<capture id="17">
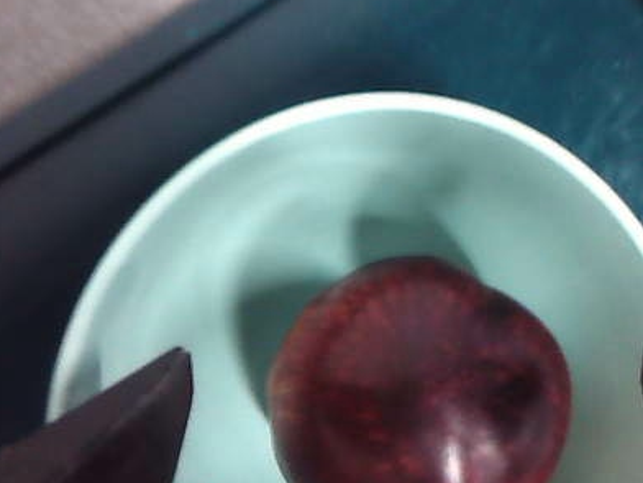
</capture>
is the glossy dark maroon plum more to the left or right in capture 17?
Right.

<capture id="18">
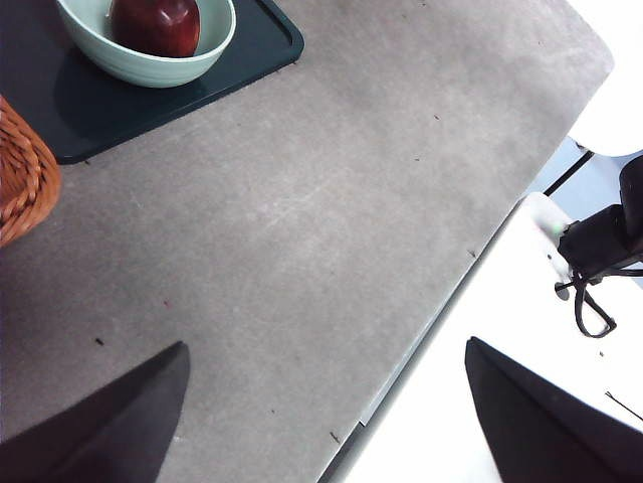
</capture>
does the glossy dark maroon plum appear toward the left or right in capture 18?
Left.

